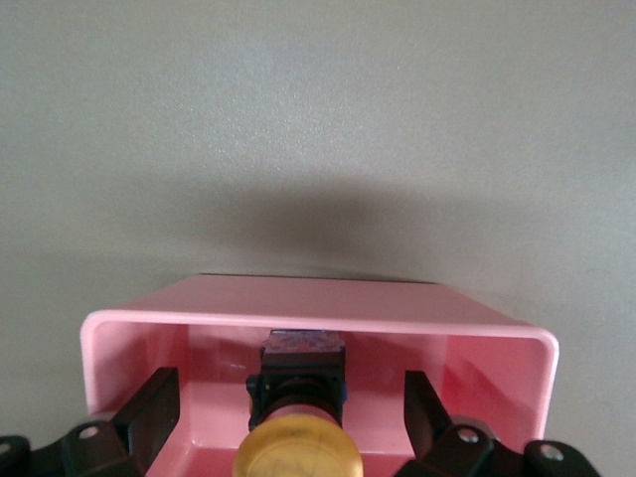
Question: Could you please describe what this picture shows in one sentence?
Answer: A pink container sits against a plain grey surface, with black gripper fingers on either side and a dark object with a rounded yellow end in front of or inside it.

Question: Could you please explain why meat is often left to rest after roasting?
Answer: Resting lets the juices settle back through the meat, so less is lost when it is carved.

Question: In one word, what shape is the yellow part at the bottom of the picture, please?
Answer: Round

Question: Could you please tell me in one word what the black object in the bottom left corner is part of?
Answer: Gripper

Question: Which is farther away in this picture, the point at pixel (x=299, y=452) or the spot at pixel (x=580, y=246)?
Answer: the spot at pixel (x=580, y=246)

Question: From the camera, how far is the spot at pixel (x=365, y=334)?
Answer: about 0.192 m

